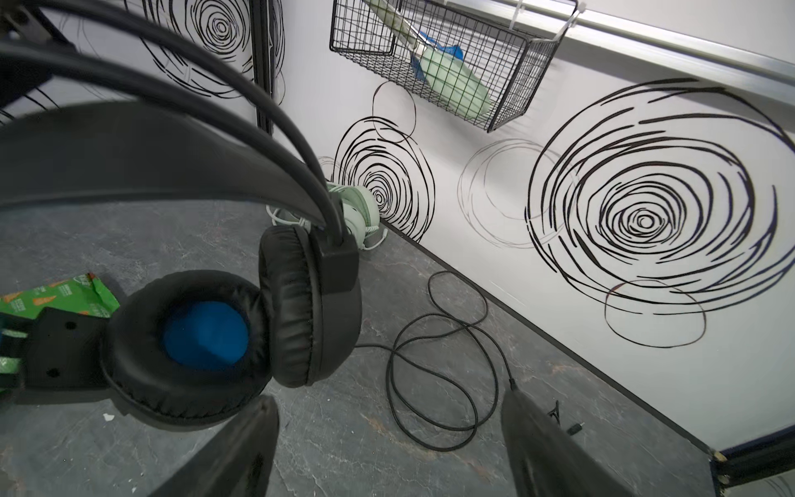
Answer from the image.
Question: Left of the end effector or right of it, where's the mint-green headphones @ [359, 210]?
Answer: Aligning the TCP with the mint-green headphones @ [359, 210] requires a shift to the left.

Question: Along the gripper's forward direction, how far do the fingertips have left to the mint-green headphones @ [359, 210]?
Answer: In the pointing direction, the distance still to close between the jaws and the mint-green headphones @ [359, 210] is 43.3cm.

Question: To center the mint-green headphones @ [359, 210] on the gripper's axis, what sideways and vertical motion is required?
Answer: To center the mint-green headphones @ [359, 210] on the tool axis, the gripper moves 4.9cm to the left and 8.8cm down.

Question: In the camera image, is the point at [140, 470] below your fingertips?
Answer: Yes.

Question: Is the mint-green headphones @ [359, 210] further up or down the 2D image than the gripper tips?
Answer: The mint-green headphones @ [359, 210] is further up in the 2D image.

